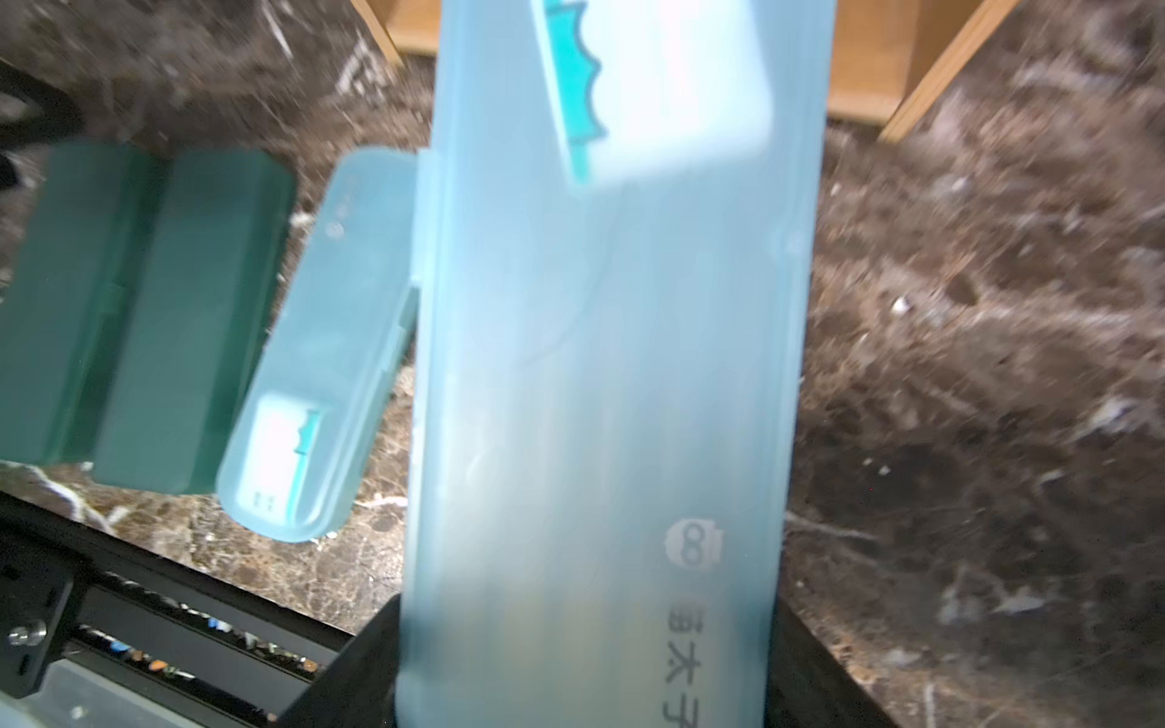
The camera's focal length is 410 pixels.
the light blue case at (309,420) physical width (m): 0.08
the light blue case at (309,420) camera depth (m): 0.22
